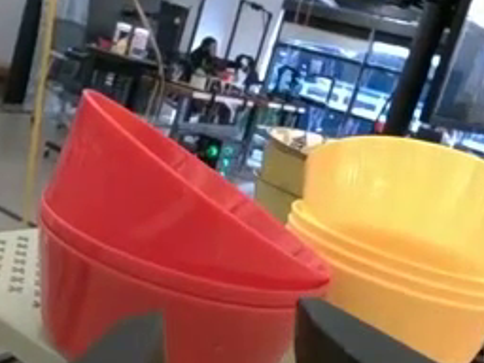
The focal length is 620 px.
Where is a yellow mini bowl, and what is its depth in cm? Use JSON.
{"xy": [399, 186], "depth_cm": 27.2}
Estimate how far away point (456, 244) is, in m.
0.265
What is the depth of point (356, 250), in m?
0.264
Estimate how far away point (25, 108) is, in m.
5.664
